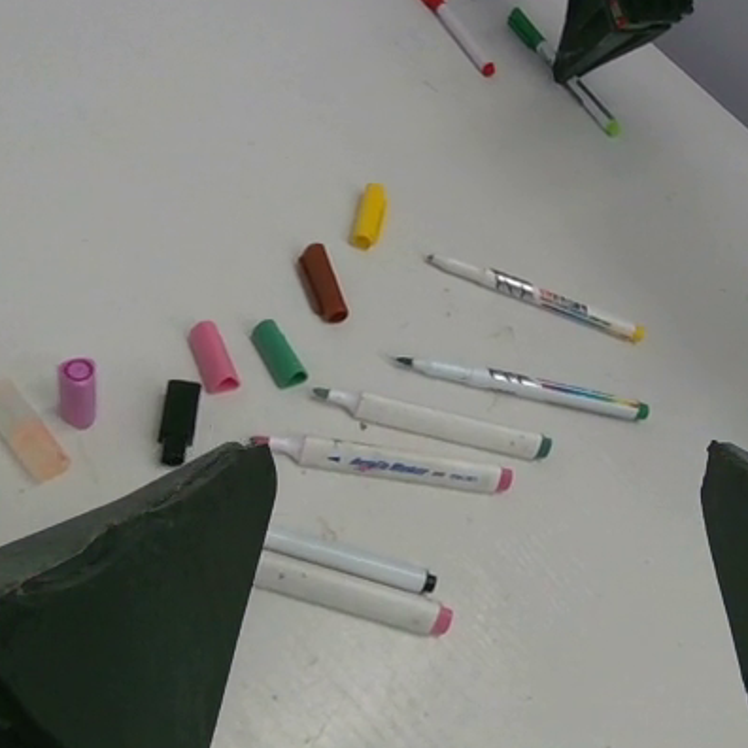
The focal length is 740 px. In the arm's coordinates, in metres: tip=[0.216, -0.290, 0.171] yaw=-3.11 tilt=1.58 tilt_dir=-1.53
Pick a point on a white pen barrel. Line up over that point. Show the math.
White pen barrel: pixel (391, 412)
Going straight down, the gripper lands at: (308, 681)
Gap right in the picture ≈ 0.016 m
Gap up in the picture ≈ 0.115 m
Picture right, in the arm's axes = (cos(yaw), sin(yaw)) = (cos(-3.11), sin(-3.11)) = (-1.000, -0.032)
Picture up, in the arm's axes = (-sin(yaw), cos(yaw)) = (0.032, -1.000)
Move = gap right * picture right + gap up * picture up = 0.016 * (-1.000, -0.032) + 0.115 * (0.032, -1.000) = (-0.012, -0.116) m
New position = tip + move = (0.216, -0.290) + (-0.012, -0.116) = (0.204, -0.406) m
Distance to move = sqrt((-0.012)^2 + (-0.116)^2) = 0.117 m
Lined up before the move (within 0.02 m)? 0.117 >= 0.02, so no
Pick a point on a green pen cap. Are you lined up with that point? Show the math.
Green pen cap: pixel (286, 369)
Going straight down, the gripper lands at: (308, 681)
Gap right in the picture ≈ -0.033 m
Gap up in the picture ≈ 0.121 m
Picture right, in the arm's axes = (cos(yaw), sin(yaw)) = (cos(-3.11), sin(-3.11)) = (-1.000, -0.032)
Picture up, in the arm's axes = (-sin(yaw), cos(yaw)) = (0.032, -1.000)
Move = gap right * picture right + gap up * picture up = -0.033 * (-1.000, -0.032) + 0.121 * (0.032, -1.000) = (0.037, -0.120) m
New position = tip + move = (0.216, -0.290) + (0.037, -0.120) = (0.253, -0.410) m
Distance to move = sqrt(0.037^2 + (-0.120)^2) = 0.126 m
Lined up (within 0.02 m)? 0.126 >= 0.02, so no
